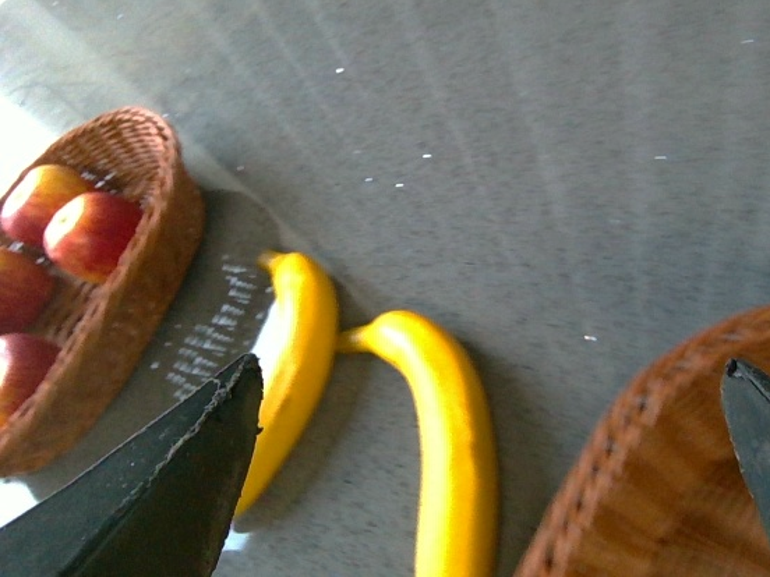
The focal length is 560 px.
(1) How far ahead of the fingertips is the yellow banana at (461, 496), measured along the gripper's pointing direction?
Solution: 8.5cm.
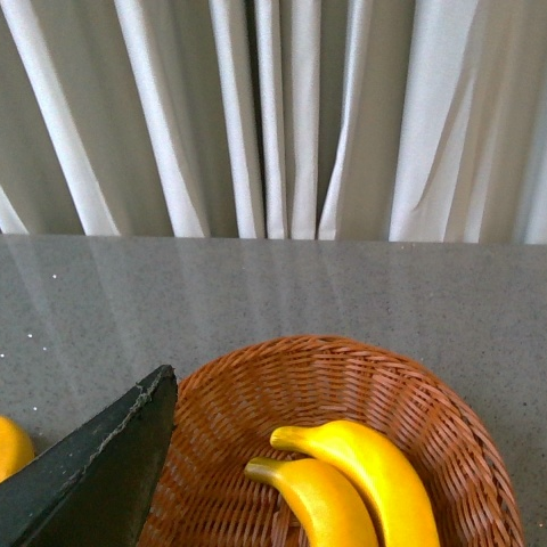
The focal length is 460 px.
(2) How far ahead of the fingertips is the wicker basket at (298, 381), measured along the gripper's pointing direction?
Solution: 19.8cm.
